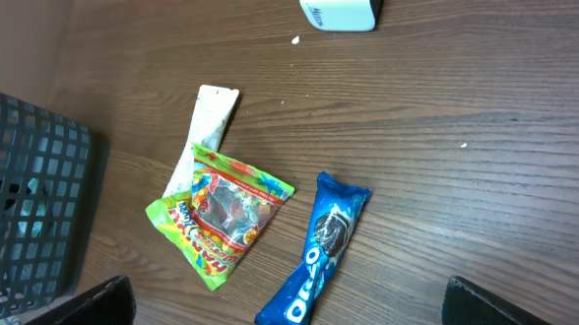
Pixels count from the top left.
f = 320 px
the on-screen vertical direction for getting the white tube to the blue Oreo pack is down
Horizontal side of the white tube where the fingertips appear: right
